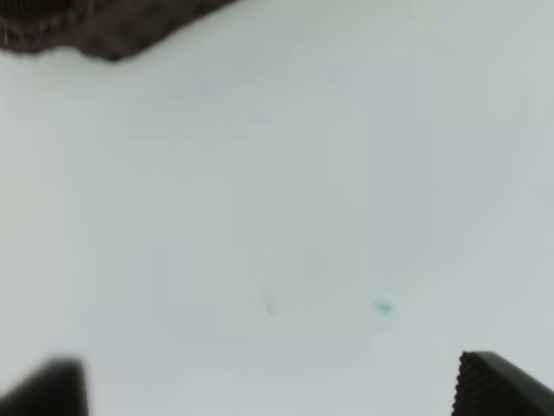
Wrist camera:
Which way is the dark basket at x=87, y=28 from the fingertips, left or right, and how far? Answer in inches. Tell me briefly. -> 3.6 inches to the left.
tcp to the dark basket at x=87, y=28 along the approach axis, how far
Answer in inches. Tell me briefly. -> Around 9.0 inches to go.
